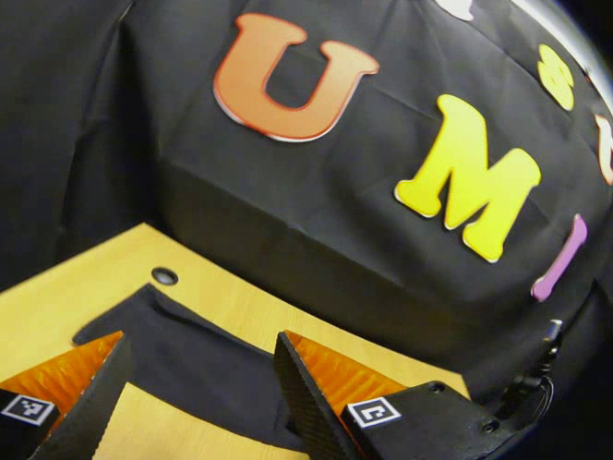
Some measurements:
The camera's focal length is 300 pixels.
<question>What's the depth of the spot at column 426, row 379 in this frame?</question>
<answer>approx. 0.739 metres</answer>
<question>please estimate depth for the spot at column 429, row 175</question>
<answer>approx. 0.583 metres</answer>
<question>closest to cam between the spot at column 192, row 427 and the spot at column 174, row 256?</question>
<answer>the spot at column 192, row 427</answer>
